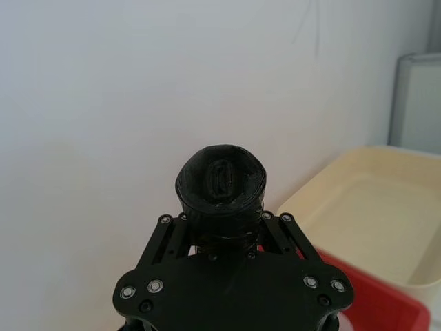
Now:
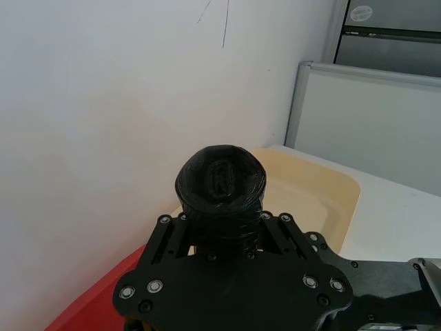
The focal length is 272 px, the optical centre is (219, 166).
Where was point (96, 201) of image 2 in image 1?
hidden
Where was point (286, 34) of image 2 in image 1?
[380, 32]
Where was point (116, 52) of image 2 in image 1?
[234, 75]
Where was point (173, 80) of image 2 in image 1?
[276, 91]
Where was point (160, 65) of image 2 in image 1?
[265, 80]
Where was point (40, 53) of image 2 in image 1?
[189, 83]
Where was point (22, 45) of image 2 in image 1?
[180, 79]
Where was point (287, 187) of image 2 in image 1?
[395, 184]
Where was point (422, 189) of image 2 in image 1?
out of view
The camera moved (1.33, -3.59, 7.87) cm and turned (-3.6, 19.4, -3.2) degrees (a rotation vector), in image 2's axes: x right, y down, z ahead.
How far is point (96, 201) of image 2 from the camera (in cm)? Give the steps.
In image 1: hidden, so can't triangulate
Estimated depth: about 35.6 cm
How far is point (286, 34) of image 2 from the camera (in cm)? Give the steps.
In image 1: (380, 32)
Lens distortion: small
Corrected for the turn = (380, 32) rotated by (3.6, -19.4, 3.2) degrees = (282, 35)
Disparity in x = 282 - 286 = -4 px, too small to triangulate
Estimated depth: about 68.7 cm
